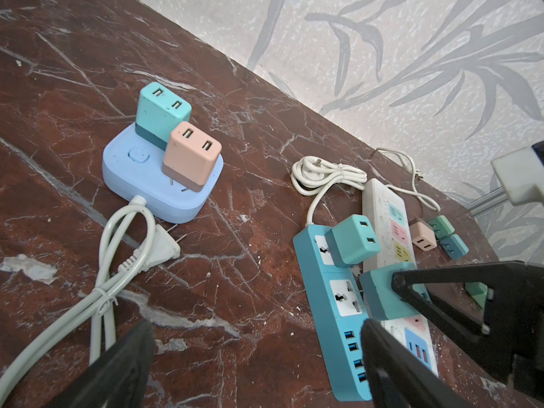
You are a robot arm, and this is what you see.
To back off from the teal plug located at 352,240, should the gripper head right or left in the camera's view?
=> left
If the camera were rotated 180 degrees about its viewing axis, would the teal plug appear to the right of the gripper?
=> no
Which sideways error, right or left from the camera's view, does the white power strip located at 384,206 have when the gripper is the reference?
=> right
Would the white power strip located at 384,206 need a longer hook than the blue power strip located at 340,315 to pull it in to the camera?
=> yes
